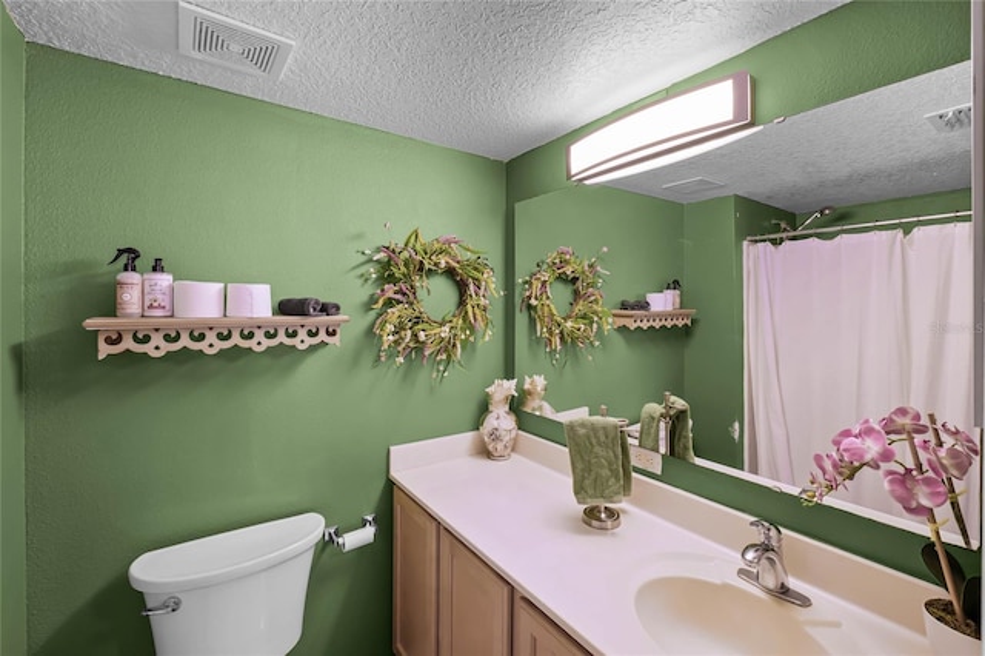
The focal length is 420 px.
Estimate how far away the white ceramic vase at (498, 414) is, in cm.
191.3
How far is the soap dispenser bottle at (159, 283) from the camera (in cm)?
121.3
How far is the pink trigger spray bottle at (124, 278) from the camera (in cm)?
117.0
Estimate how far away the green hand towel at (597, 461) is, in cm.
132.9
